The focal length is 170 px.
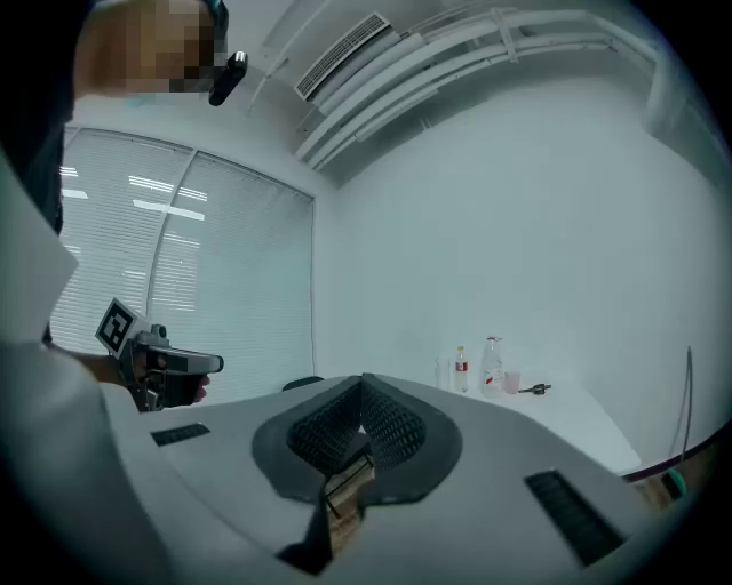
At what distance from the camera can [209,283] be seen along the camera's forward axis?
83.6 centimetres

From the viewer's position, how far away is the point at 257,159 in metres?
1.129

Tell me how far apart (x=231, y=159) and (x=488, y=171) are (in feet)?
6.038

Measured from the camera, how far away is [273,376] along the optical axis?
1.033 m

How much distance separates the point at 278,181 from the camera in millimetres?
1250

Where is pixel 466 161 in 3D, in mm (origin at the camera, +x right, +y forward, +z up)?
(667, 904, 864)

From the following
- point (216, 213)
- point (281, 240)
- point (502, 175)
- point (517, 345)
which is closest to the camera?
point (517, 345)

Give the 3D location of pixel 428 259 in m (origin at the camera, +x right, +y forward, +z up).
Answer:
(0.391, 1.048, 0.193)

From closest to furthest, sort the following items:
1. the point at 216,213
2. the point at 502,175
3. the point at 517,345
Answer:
1. the point at 517,345
2. the point at 502,175
3. the point at 216,213

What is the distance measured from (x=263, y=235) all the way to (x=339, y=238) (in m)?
0.719

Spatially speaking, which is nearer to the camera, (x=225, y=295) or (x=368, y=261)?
(x=225, y=295)

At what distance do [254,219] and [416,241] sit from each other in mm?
1184

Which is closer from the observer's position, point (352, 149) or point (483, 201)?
point (483, 201)

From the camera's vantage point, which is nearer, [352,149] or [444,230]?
[444,230]

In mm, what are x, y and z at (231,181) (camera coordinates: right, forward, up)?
(-1010, 969, 820)

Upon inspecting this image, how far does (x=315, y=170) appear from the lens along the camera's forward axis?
5.162ft

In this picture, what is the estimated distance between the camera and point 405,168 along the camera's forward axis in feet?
3.999

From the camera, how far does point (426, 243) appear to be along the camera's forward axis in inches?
42.07

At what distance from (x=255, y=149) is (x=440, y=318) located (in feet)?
6.584

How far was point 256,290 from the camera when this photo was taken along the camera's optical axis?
1057 millimetres

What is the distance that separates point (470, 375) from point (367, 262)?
1.058 meters

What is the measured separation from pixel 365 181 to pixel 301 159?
709mm

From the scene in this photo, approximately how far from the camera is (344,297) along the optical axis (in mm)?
1504
